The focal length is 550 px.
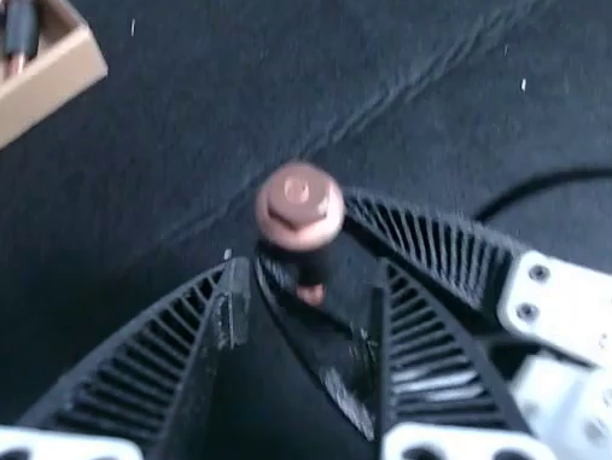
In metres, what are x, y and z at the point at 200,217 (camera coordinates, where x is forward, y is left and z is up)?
(0.281, 0.054, 0.006)

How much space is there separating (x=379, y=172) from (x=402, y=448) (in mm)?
227

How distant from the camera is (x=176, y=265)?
274 millimetres

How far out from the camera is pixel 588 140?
311 mm

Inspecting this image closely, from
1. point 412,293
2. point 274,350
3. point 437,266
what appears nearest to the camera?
point 412,293

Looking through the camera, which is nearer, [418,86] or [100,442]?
[100,442]

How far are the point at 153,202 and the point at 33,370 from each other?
0.097 m

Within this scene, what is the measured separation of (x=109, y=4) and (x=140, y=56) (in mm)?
36

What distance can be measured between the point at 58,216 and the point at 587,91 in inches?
11.69

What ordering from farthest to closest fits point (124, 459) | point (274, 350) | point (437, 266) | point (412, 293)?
point (274, 350) > point (437, 266) > point (412, 293) > point (124, 459)

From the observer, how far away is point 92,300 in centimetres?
26.5

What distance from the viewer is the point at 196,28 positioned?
0.301m

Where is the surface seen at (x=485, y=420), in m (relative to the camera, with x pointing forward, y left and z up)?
(0.084, -0.026, -0.028)

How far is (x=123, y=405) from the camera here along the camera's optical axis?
8.7 cm

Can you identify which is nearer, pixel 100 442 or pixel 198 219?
pixel 100 442

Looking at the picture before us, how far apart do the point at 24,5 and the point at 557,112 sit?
0.289m

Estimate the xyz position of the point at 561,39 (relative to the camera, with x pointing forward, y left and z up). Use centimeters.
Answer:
(32.3, -14.9, 11.1)

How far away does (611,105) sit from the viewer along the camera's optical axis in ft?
1.042

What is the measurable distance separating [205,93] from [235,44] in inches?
1.36

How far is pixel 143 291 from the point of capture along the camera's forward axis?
26.8 cm

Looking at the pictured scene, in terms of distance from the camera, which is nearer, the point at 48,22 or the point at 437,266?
the point at 437,266

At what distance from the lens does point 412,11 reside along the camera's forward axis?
31.7 centimetres

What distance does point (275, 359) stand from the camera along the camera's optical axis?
0.880 ft
